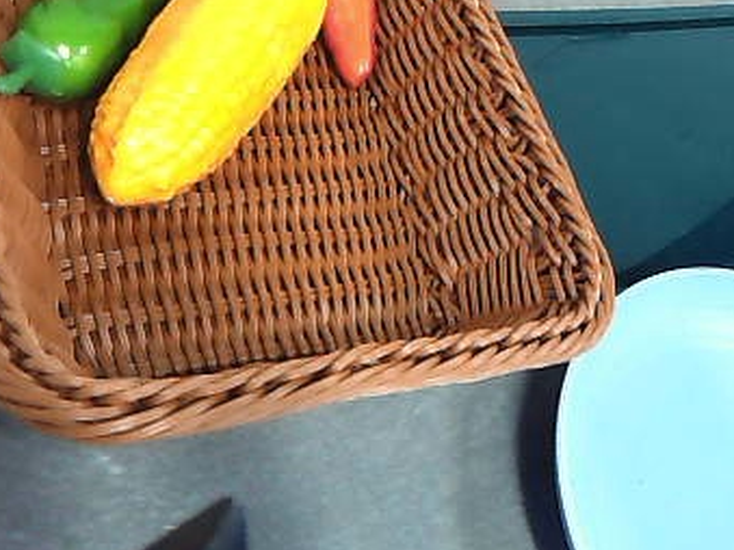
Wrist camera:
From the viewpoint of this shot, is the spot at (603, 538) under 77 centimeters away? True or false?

true

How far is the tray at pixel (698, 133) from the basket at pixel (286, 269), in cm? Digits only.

24.4

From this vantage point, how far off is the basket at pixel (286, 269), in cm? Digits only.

35.7

